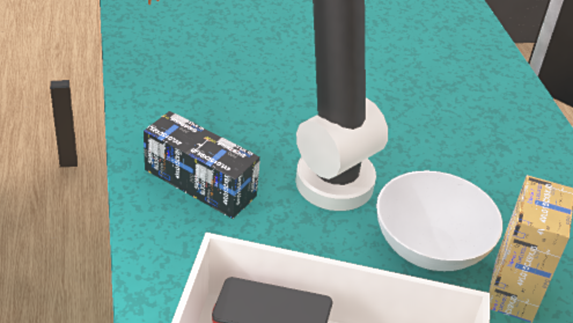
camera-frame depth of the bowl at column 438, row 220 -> 4.5 feet
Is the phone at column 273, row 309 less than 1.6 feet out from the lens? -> no
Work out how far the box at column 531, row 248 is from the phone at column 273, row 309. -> 1.2 feet
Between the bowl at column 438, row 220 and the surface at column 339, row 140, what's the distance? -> 0.7 feet
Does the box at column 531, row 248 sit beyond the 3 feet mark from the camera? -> yes
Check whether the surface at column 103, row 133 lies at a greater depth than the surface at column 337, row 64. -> yes
